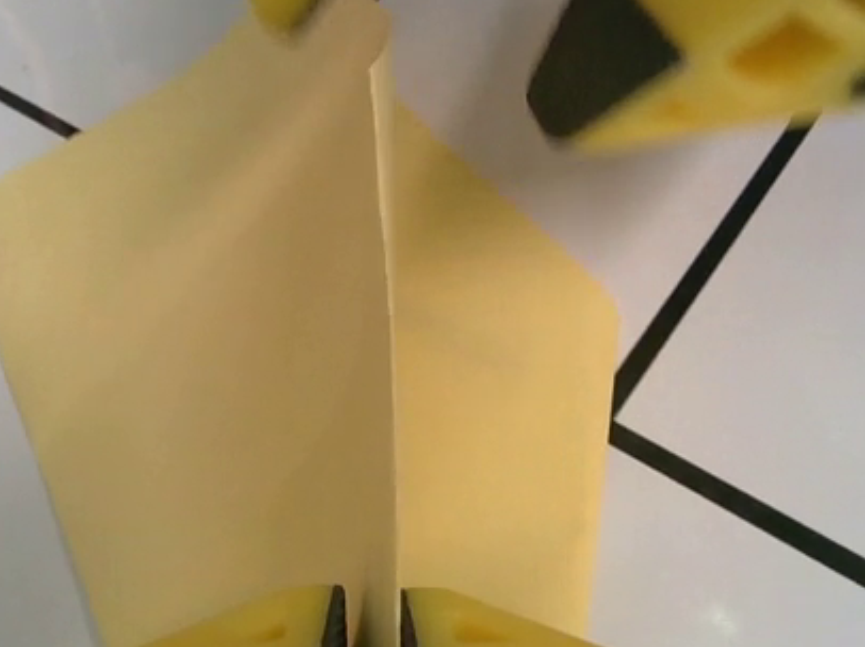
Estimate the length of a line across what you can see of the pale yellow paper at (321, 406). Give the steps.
Actual size ≈ 9.6 cm
Edges: (87, 589), (542, 234)
Size in pixels = √((542 − 87)² + (589 − 234)²) = 577 px
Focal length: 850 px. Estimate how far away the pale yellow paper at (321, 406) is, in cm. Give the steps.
Depth = focal length × actual size / size in pixels = 850 × 9.6 / 577 = 14.1 cm
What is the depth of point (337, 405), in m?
0.136
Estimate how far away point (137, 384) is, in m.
0.145
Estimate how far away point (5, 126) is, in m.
0.194
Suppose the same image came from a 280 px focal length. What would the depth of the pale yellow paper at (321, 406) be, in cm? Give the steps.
Depth = focal length × actual size / size in pixels = 280 × 9.6 / 577 = 4.7 cm
